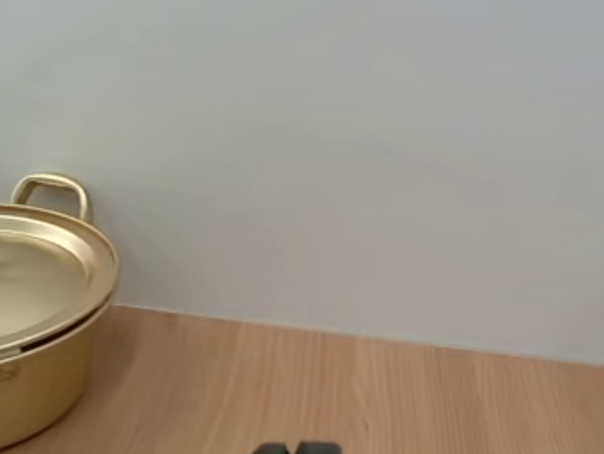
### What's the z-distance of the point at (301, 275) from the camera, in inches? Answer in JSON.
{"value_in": 19.0}

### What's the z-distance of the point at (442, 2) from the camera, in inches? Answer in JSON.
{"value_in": 15.7}

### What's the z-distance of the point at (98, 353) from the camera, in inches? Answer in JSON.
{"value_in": 17.8}

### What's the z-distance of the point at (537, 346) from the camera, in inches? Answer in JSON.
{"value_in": 19.1}

